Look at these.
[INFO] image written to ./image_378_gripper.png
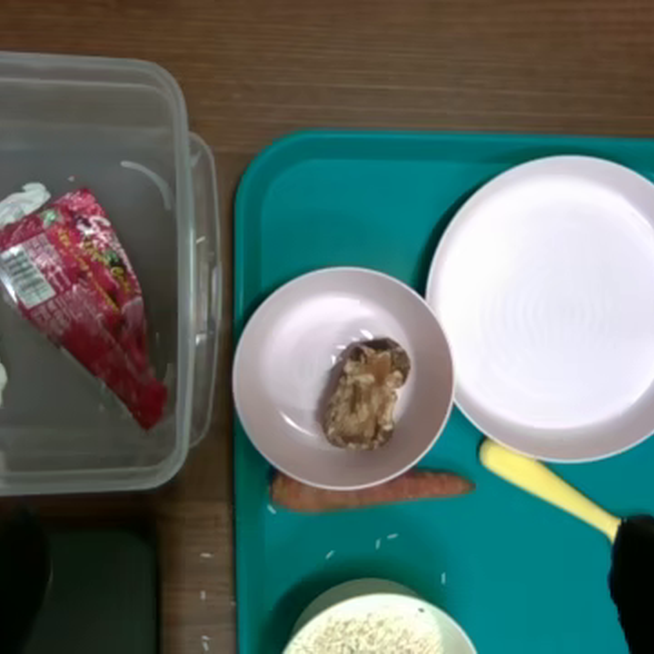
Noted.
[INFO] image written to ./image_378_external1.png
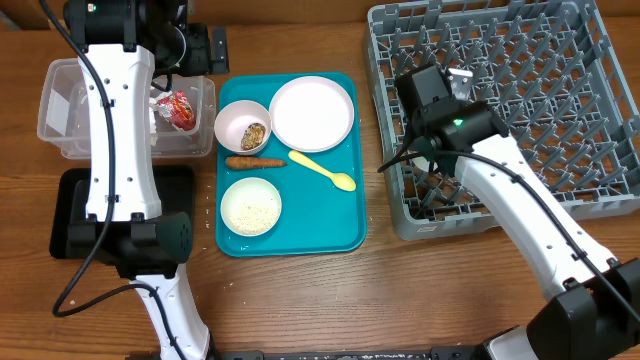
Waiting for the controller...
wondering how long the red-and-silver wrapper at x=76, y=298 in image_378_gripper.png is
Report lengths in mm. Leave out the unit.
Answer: 131
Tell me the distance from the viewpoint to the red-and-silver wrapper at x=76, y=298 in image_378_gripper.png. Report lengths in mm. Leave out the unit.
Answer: 327
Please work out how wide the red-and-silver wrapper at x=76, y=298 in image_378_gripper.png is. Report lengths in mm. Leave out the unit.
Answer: 54
